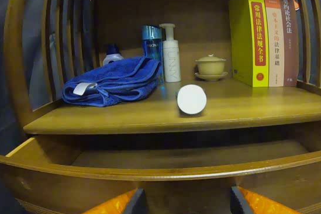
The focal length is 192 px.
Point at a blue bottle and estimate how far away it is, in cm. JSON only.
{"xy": [152, 41], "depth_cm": 46.8}
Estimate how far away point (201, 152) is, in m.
0.385
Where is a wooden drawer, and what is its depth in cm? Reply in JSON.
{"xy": [194, 175], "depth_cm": 13.8}
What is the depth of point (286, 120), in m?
0.236
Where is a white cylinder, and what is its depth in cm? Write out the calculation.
Location: (192, 99)
Opposite edges: (177, 100), (206, 100)
Span in the image = 206 - 177 = 29 px
True span ≈ 3.8 cm
Depth = focal length × true span / span in the image = 192 × 3.8 / 29 = 25.2 cm
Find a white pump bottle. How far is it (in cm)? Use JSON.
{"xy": [171, 54], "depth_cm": 50.5}
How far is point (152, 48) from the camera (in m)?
0.476
